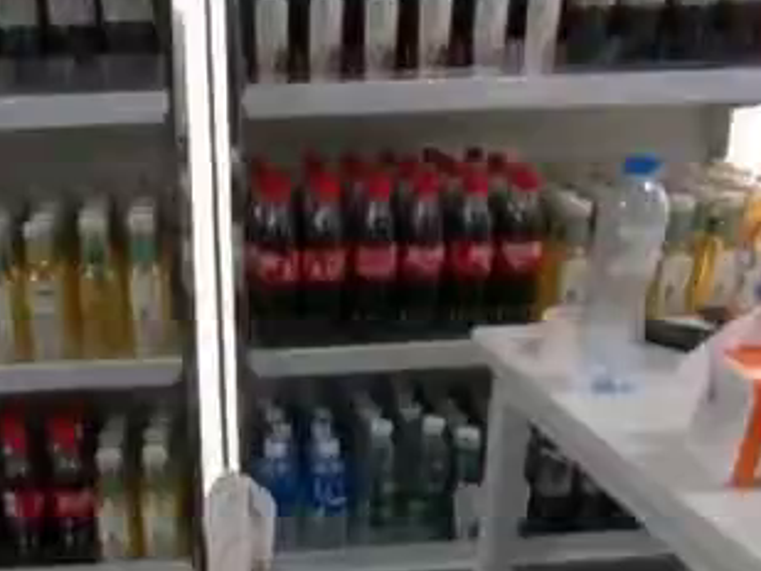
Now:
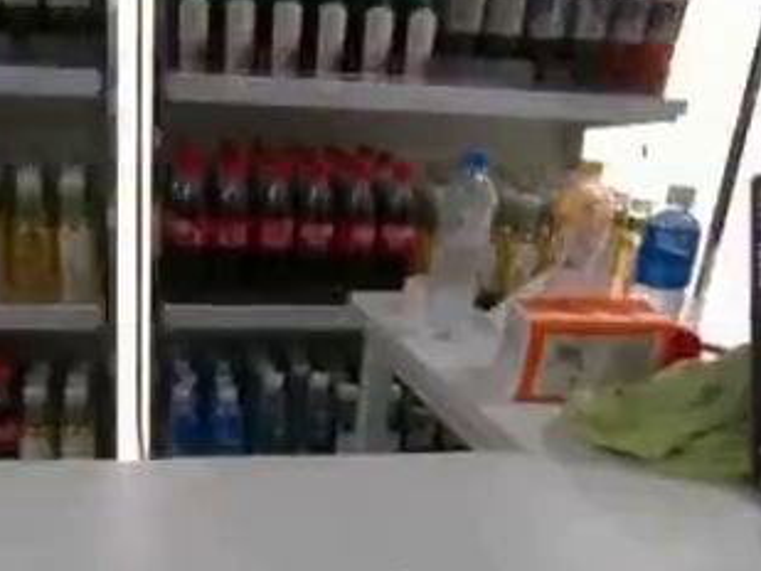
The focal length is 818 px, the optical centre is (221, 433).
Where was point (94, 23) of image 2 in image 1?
[158, 37]
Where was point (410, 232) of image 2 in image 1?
[536, 249]
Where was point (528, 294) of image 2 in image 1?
[734, 339]
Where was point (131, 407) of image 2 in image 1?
[219, 468]
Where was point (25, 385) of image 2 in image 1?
[99, 447]
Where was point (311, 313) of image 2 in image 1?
[422, 351]
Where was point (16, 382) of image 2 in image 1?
[88, 445]
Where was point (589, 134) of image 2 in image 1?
[740, 113]
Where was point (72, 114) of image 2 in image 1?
[140, 140]
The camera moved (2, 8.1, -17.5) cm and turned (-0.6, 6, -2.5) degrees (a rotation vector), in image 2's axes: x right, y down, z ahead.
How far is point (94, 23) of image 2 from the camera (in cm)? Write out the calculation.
Match in image 1: (158, 37)
Lens distortion: small
Without the rotation = (158, 37) rotated by (0.6, -6, 2.5) degrees = (88, 17)
Parallax in x = 88 − 94 = -6 px, too small to triangulate
Estimated depth ≈ 123.9 cm
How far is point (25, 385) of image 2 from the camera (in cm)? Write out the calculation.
Match in image 1: (99, 447)
Lens distortion: small
Without the rotation = (99, 447) rotated by (0.6, -6, 2.5) degrees = (9, 431)
Parallax in y = 431 − 385 = 46 px
Pixels from centre = 431 − 433 = -2 px
Depth = (focal length × move down − pixels from centre × move ahead) ÷ parallax = (818 × 8.1 − (-2) × (-17.5)) ÷ 46 = (6625.8 − 35) ÷ 46 = 6590.8 ÷ 46 = 143.3 cm
